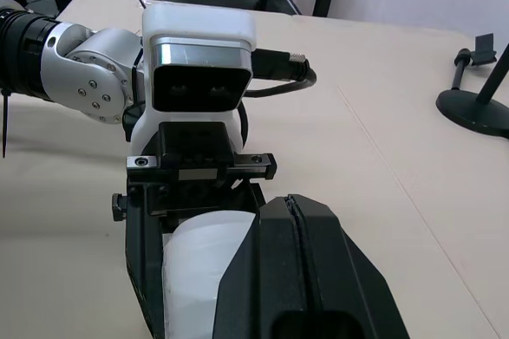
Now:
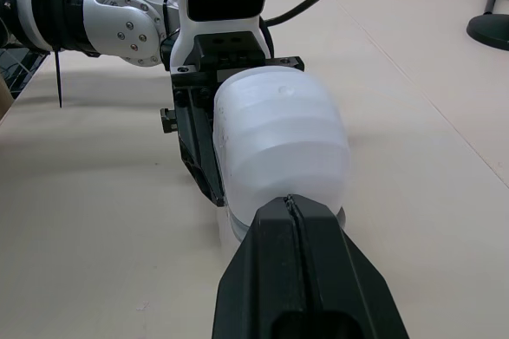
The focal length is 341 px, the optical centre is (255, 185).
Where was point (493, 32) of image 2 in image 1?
[460, 111]
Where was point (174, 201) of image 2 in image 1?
[121, 290]
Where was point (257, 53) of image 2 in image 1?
[225, 154]
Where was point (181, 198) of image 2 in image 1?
[129, 287]
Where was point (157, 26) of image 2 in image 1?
[124, 87]
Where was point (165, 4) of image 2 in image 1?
[134, 68]
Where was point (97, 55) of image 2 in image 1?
[54, 101]
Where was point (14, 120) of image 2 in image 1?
out of view
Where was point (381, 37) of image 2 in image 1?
[356, 102]
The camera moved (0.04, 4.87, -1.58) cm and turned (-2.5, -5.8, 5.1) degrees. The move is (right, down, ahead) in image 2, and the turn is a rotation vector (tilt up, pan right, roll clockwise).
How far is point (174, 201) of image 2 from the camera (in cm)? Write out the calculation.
In image 1: (121, 290)
Lens distortion: small
Without the rotation = (121, 290) rotated by (2.5, 5.8, -5.1) degrees = (169, 280)
Shift in y = 280 - 201 = 79 px
Pixels from centre = 280 - 185 = 95 px
Depth = (focal length · move down - pixels from centre · move ahead) / shift = (341 · 4.87 - 95 · (-1.58)) / 79 = (1660.67 - (-150.1)) / 79 = 1810.77 / 79 = 22.9 cm
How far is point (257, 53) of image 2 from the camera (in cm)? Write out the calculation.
In image 1: (225, 154)
Lens distortion: small
Without the rotation = (225, 154) rotated by (2.5, 5.8, -5.1) degrees = (256, 140)
Shift in y = 140 - 53 = 87 px
Pixels from centre = 140 - 185 = -45 px
Depth = (focal length · move down - pixels from centre · move ahead) / shift = (341 · 4.87 - (-45) · (-1.58)) / 87 = (1660.67 - 71.1) / 87 = 1589.57 / 87 = 18.3 cm
